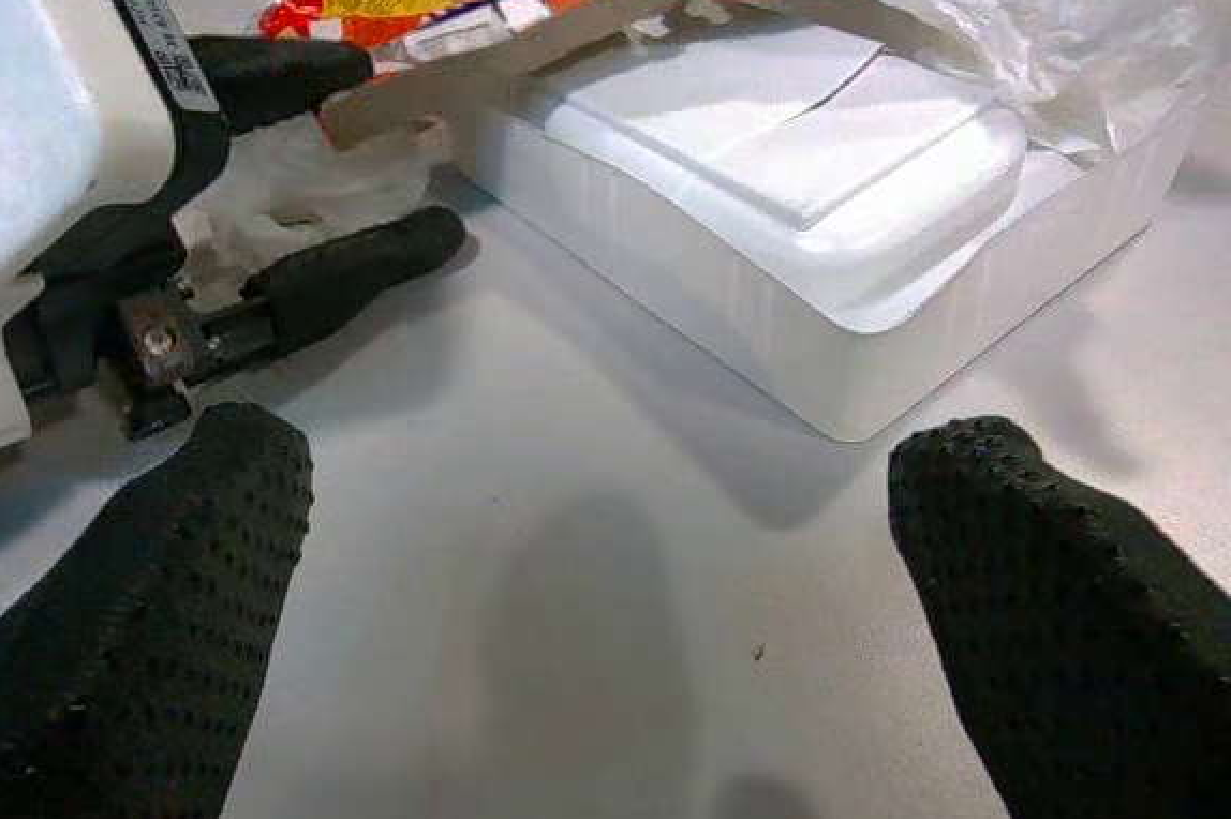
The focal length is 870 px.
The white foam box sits 15 cm from the camera.
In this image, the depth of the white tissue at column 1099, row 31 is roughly 16 cm.
